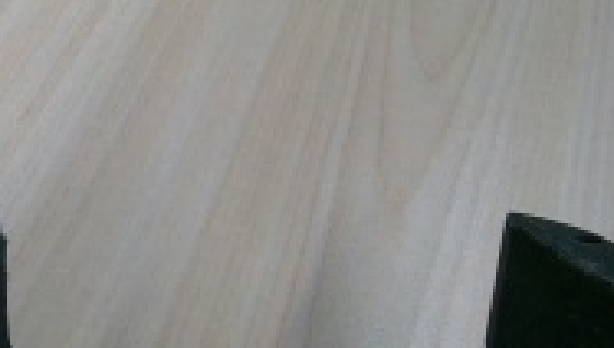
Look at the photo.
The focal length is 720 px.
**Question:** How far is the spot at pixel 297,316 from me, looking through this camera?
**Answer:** roughly 14.2 cm

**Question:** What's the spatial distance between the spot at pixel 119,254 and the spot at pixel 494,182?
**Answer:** roughly 8.7 cm

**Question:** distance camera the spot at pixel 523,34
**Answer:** roughly 20.0 cm

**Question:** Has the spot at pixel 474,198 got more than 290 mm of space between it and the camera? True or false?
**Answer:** false

